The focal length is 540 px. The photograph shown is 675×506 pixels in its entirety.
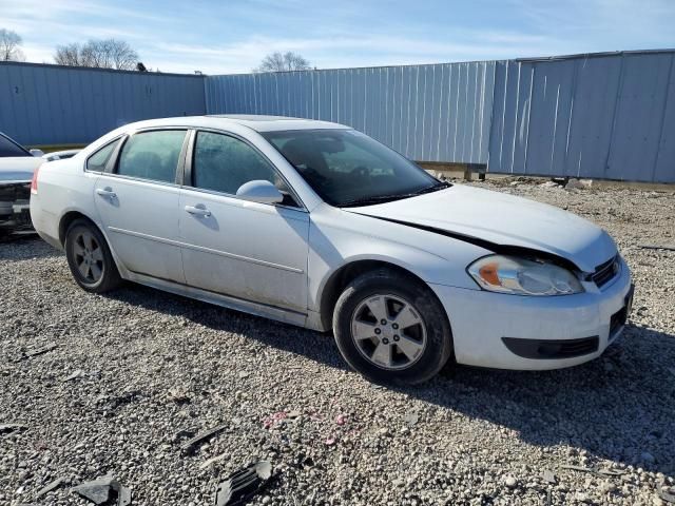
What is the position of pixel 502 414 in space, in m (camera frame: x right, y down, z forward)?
(0.91, 0.89, 2.98)

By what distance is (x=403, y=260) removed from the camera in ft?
10.00

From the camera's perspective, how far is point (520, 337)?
287cm

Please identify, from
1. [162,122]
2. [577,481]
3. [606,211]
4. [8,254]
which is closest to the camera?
[577,481]

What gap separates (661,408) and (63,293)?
15.7ft

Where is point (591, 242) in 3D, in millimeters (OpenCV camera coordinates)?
(1514, -60, 3223)

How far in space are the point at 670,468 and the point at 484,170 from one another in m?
10.7

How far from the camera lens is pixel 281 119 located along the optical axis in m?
4.40

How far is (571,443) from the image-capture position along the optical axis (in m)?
2.73

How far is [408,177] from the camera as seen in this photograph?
4145 millimetres

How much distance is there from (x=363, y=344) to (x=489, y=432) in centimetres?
88

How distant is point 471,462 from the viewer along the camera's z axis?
8.47ft

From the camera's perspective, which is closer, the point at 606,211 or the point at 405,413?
the point at 405,413

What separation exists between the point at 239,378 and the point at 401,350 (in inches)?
40.7

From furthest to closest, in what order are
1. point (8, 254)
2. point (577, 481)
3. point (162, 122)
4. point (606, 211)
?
point (606, 211)
point (8, 254)
point (162, 122)
point (577, 481)

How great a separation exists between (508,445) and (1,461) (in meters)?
2.49

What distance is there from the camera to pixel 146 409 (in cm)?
305

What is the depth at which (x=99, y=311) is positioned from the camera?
4.52m

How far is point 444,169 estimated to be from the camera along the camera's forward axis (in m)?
13.2

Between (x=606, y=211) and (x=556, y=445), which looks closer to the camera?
(x=556, y=445)

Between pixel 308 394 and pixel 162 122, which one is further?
pixel 162 122

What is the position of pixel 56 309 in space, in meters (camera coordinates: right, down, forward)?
(-2.38, 0.48, 4.58)

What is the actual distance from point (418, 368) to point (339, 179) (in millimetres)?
1382
